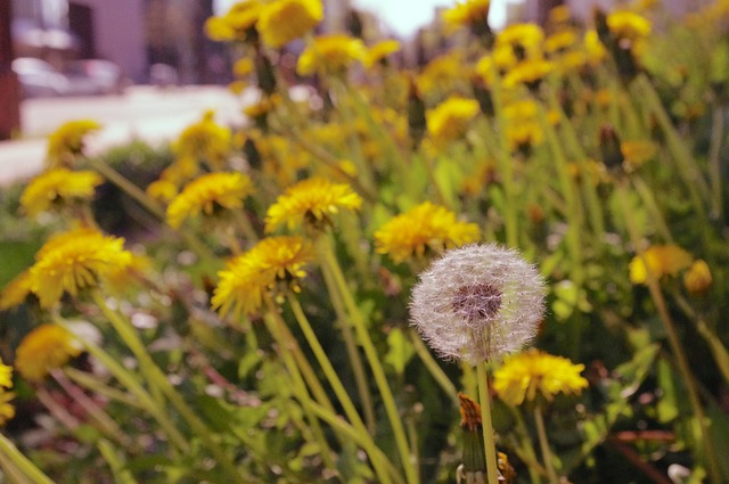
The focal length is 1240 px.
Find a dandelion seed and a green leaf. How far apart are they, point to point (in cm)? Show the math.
Dandelion seed: pixel (477, 303), depth ≈ 40.3 cm
Green leaf: pixel (399, 351), depth ≈ 61.2 cm
Difference in the image plane ≈ 3.9 cm
Depth difference = 61.2 - 40.3 = 20.9 cm
Straight-line distance = √(difference in the image plane² + depth difference²) = √(3.9² + 20.9²) = 21.3 cm
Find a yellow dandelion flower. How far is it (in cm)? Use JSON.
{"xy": [423, 232], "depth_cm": 52.7}
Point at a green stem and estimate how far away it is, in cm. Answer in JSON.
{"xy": [505, 161], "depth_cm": 70.8}
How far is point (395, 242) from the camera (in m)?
0.528
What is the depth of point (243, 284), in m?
0.509
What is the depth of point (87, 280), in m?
0.532
